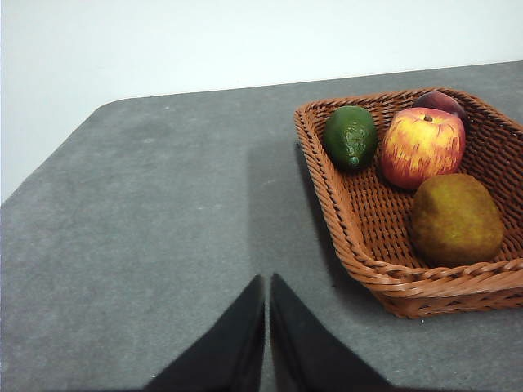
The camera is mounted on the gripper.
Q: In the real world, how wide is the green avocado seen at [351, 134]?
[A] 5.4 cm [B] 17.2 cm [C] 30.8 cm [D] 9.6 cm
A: A
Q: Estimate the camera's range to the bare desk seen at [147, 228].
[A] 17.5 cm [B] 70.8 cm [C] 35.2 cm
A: C
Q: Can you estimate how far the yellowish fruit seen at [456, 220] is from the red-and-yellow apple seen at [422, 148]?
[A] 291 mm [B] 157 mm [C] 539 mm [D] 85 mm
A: D
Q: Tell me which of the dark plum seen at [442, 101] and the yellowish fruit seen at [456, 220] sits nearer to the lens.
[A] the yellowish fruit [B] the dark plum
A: A
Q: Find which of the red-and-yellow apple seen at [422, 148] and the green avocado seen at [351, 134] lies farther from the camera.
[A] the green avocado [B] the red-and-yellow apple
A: A
